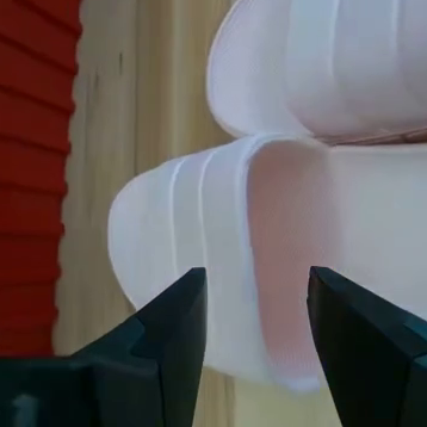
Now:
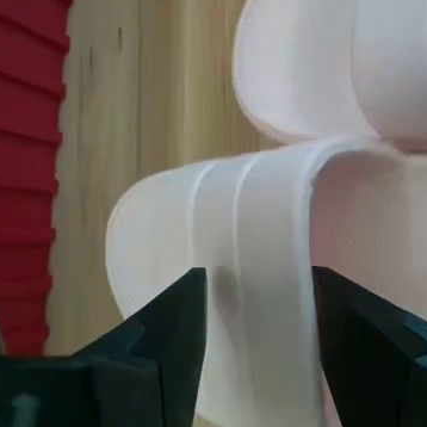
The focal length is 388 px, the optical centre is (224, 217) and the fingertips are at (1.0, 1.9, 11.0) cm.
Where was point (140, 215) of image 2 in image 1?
[134, 209]
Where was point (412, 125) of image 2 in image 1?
[325, 122]
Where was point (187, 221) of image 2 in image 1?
[170, 213]
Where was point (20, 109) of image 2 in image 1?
[36, 122]
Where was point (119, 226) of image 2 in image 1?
[118, 219]
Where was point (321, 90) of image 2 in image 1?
[268, 97]
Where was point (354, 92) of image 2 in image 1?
[286, 98]
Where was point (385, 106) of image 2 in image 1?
[303, 107]
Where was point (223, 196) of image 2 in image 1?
[192, 187]
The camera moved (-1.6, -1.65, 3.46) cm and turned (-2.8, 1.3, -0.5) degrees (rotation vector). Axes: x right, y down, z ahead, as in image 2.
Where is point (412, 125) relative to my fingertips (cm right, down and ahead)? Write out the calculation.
Same point in image 1: (325, 122)
Lens distortion: small
With the camera's turn undone = (325, 122) rotated by (2.8, -1.3, 0.5) degrees = (318, 103)
Disparity in x = 318 - 412 = -94 px
Pixels from centre = 318 - 224 = 94 px
Depth = (focal length * move right - pixels from centre * move ahead) / disparity = (388 * (-1.6) - 94 * 3.46) / (-94) = (-620.8 - 325.24) / (-94) = -946.04 / (-94) = 10.1 cm
Right of the camera = (x - centre x) * depth / focal length = (412 - 224) * 10.1 / 388 = 4.9 cm
Down from the camera = (y - centre y) * depth / focal length = (125 - 217) * 10.1 / 388 = -2.4 cm
From the fingertips = (right, down, depth) - fingertips = (4.9, -2.4, 10.1) - (1.0, 1.9, 11.0) = (3.9, -4.3, -0.9) cm
If I closed now, would that point be between the fingertips? no
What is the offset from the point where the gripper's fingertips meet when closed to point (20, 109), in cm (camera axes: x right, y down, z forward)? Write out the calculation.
Same point in image 1: (36, 122)
Lens distortion: small
With the camera's turn undone = (36, 122) rotated by (2.8, -1.3, 0.5) degrees = (23, 99)
Disparity in y = 99 - 109 = -10 px
Pixels from centre = 99 - 217 = -118 px
Depth = (focal length * move down - pixels from centre * move ahead) / disparity = (388 * (-1.65) - (-118) * 3.46) / (-10) = (-640.2 - (-408.28)) / (-10) = -231.92 / (-10) = 23.2 cm
Right of the camera ≈ -12.3 cm
Down from the camera ≈ -6.6 cm
From the fingertips = (right, down, depth) - fingertips = (-12.3, -6.6, 23.2) - (1.0, 1.9, 11.0) = (-13.3, -8.5, 12.2) cm
If I closed now, would that point be between the fingertips? no
